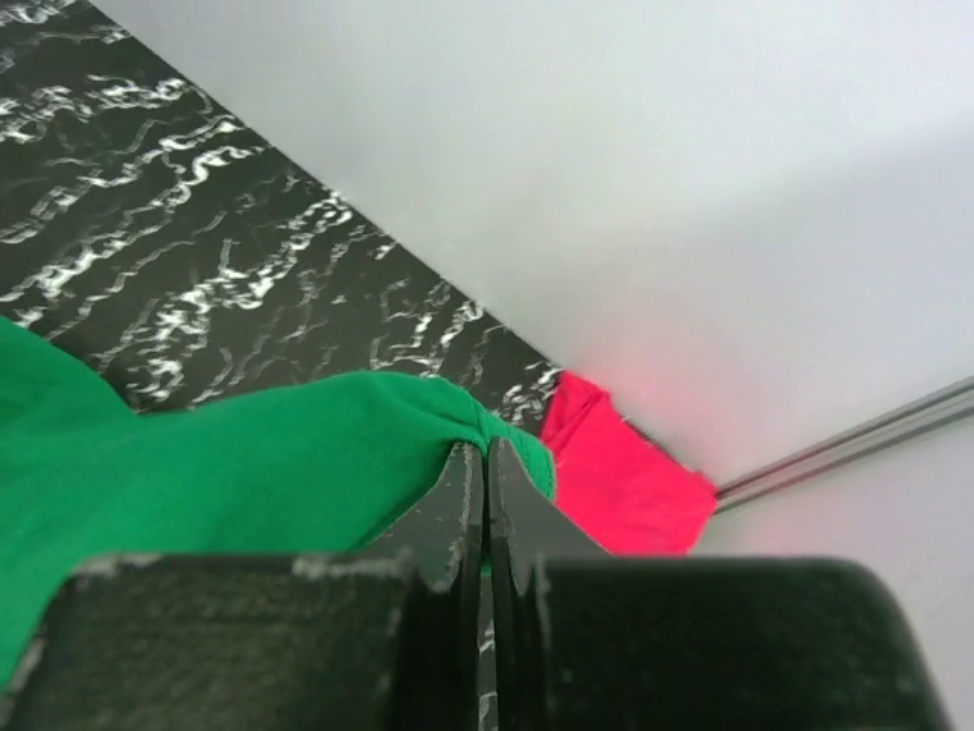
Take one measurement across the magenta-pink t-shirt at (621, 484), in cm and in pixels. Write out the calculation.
Real size ≈ 23.2 cm
Edge pixels: (545, 419), (693, 546)
Size in pixels = √((693 - 545)² + (546 - 419)²) = 195 px
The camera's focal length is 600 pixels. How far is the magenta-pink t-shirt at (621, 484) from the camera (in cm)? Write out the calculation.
Distance from the camera = focal length × real size / size in pixels = 600 × 23.2 / 195 = 71.4 cm
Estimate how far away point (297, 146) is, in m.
0.731
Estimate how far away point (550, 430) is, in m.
0.719
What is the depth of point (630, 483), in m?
0.703
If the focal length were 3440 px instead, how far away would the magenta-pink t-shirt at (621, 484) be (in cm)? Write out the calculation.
Distance from the camera = focal length × real size / size in pixels = 3440 × 23.2 / 195 = 409.3 cm
